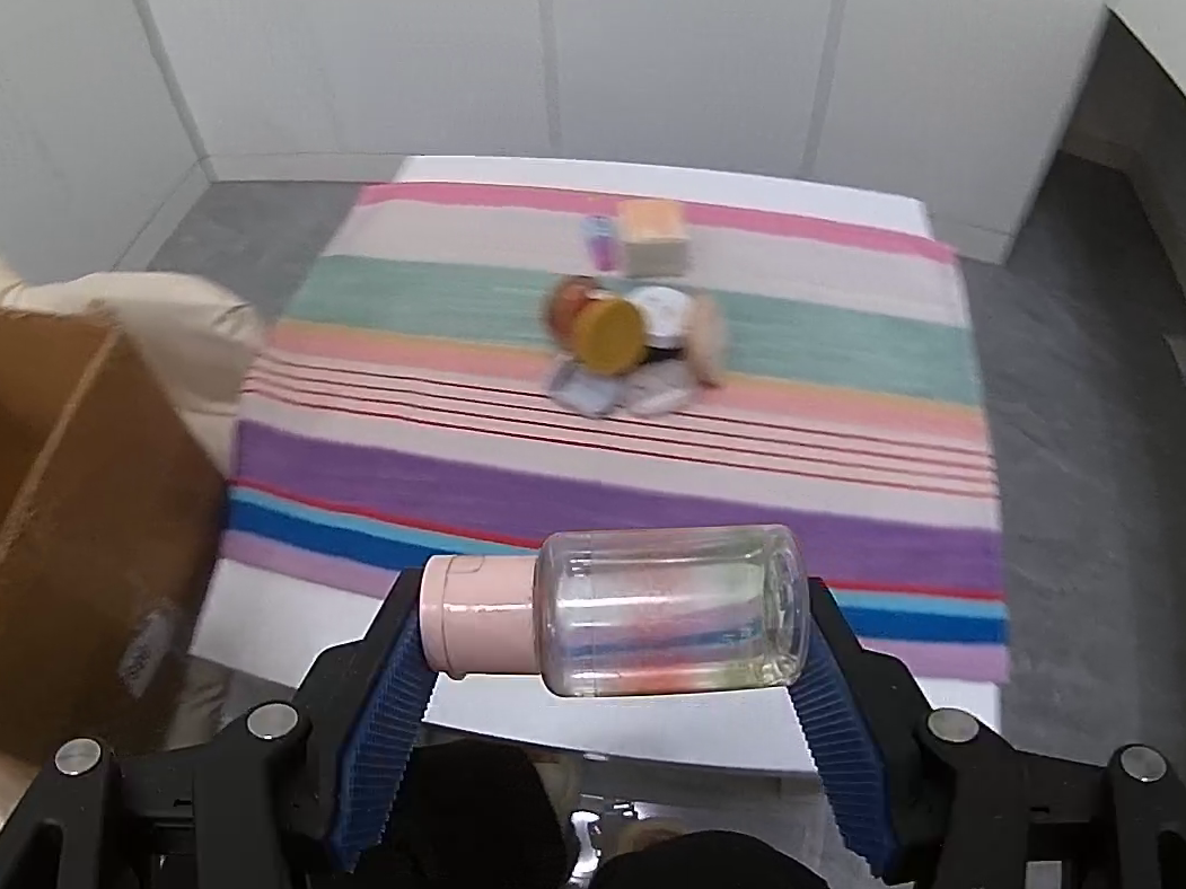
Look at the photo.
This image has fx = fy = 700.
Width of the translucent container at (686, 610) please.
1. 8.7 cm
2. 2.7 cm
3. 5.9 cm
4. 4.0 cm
2
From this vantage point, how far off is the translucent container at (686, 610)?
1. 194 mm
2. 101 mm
2
